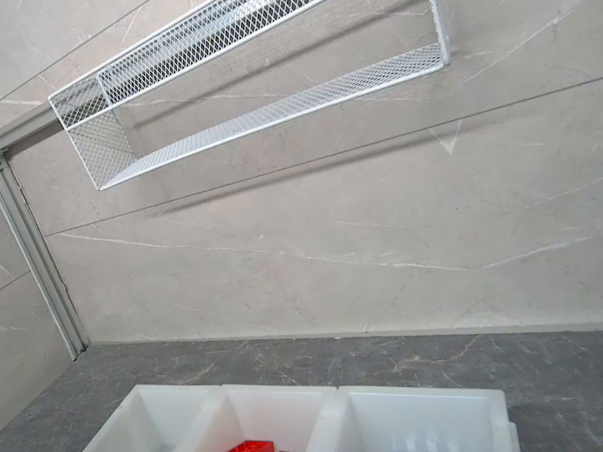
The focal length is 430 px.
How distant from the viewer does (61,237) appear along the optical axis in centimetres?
76.1

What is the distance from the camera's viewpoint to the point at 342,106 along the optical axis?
52.8 centimetres

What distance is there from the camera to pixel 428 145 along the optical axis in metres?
0.52

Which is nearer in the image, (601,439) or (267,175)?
(601,439)

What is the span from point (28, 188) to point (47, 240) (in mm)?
106

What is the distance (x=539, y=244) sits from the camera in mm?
523

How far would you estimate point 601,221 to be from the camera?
500 mm

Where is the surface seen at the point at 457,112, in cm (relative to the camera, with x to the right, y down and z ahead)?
(15.5, -11.1, 49.8)

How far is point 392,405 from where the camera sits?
14.34 inches

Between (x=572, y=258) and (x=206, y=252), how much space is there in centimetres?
44.9

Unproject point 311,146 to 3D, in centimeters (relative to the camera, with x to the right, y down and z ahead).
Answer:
(0.6, -9.3, 55.5)

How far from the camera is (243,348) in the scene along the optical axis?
0.62 meters

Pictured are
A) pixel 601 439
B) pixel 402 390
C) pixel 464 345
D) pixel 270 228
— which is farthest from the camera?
pixel 270 228

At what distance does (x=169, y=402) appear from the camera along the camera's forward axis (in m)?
0.45

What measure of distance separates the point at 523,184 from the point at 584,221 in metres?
0.06

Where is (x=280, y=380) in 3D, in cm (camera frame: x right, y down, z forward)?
(-3.1, 18.2, 54.0)

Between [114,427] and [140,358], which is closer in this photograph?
[114,427]

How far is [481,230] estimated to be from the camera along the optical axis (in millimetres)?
534

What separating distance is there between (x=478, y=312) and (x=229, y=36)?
0.42 metres

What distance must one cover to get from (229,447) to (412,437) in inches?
6.42

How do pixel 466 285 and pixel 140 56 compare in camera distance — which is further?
pixel 466 285

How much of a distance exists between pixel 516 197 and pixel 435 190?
0.250 ft

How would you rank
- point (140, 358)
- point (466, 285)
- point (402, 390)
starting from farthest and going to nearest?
point (140, 358), point (466, 285), point (402, 390)
